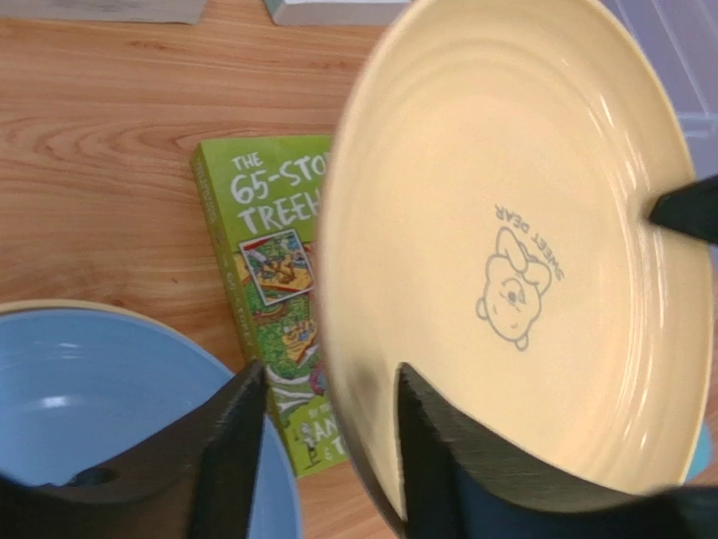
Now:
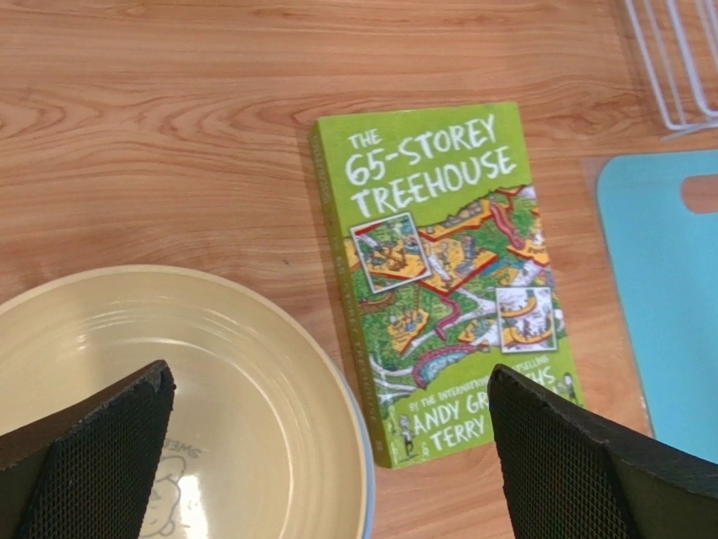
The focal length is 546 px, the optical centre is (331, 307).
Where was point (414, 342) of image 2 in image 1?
[308, 351]
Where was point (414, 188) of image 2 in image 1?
[297, 207]
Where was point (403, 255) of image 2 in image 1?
[291, 269]
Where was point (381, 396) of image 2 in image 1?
[281, 405]
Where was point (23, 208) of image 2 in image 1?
out of view
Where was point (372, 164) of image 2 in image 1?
[256, 185]
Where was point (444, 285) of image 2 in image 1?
hidden
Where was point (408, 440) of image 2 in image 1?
[310, 447]
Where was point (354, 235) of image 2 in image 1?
[243, 250]
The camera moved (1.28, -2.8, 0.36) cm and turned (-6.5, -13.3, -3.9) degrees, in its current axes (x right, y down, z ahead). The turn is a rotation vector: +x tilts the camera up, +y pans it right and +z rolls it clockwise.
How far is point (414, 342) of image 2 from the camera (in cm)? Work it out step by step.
Match in image 1: (308, 351)
Lens distortion: small
With the camera's turn undone = (308, 351) rotated by (6.5, 13.3, 3.9) degrees = (435, 292)
Disparity in y = 292 - 342 = -50 px
Pixels from centre = 292 - 307 = -15 px
Depth = (focal length · move down - pixels from centre · move ahead) / disparity = (546 · (-2.8) - (-15) · 0.36) / (-50) = (-1528.8 - (-5.4)) / (-50) = -1523.4 / (-50) = 30.5 cm
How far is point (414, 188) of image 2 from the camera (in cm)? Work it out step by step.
Match in image 1: (297, 207)
Lens distortion: small
With the camera's turn undone = (297, 207) rotated by (6.5, 13.3, 3.9) degrees = (435, 141)
Disparity in y = 141 - 188 = -47 px
Pixels from centre = 141 - 307 = -166 px
Depth = (focal length · move down - pixels from centre · move ahead) / disparity = (546 · (-2.8) - (-166) · 0.36) / (-47) = (-1528.8 - (-59.76)) / (-47) = -1469.04 / (-47) = 31.3 cm
